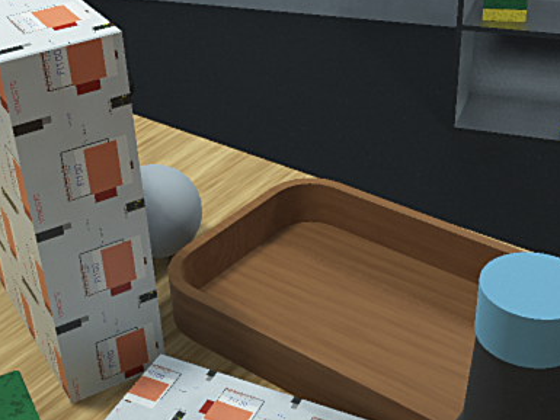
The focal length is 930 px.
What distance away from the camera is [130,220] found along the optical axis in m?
0.51

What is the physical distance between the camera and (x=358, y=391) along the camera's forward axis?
50.8 cm

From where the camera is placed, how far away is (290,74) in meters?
2.82

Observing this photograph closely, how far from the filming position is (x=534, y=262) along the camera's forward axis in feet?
0.88

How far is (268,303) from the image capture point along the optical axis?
0.62 meters

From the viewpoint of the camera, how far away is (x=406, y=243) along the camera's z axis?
25.66 inches

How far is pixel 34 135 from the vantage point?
1.494ft

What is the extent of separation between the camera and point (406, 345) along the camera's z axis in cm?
57.9

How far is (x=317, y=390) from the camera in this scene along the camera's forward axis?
532 mm
